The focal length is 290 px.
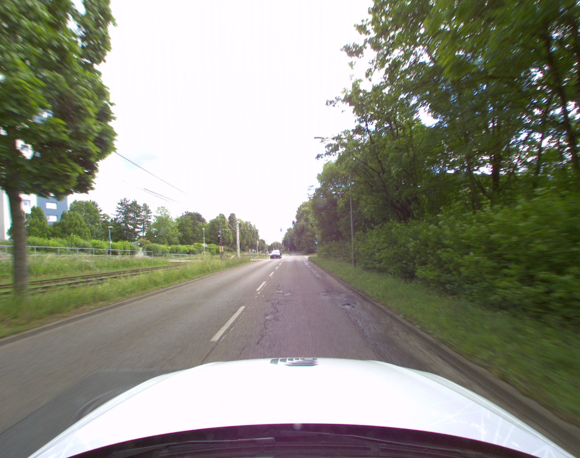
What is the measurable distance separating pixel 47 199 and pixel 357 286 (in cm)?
978

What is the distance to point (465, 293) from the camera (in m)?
6.59

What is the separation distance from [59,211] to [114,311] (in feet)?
241

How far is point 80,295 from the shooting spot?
7.50 meters

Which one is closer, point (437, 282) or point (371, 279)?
point (437, 282)

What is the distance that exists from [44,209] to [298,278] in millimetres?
70387

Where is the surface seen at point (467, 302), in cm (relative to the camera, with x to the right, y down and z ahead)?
(371, 152, 594)

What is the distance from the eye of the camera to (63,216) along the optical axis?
55290 millimetres

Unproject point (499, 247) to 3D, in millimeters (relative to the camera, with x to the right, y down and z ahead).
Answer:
(4750, 428, 6521)

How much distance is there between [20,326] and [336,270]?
12694mm

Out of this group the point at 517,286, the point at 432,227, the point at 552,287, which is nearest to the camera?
the point at 552,287

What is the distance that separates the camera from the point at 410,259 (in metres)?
10.8

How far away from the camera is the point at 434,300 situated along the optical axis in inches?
249

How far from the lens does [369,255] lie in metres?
13.7

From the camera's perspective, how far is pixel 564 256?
4377 millimetres

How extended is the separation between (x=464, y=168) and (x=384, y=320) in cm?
762

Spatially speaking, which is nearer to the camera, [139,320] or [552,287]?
[552,287]

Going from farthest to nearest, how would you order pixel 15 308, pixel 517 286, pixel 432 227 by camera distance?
pixel 432 227
pixel 15 308
pixel 517 286

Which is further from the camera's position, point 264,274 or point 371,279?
point 264,274

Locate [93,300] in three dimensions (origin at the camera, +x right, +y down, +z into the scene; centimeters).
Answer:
(-548, 199, 792)

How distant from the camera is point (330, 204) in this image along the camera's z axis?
2732cm

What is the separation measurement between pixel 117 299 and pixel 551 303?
33.5 ft

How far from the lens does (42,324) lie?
18.9 ft
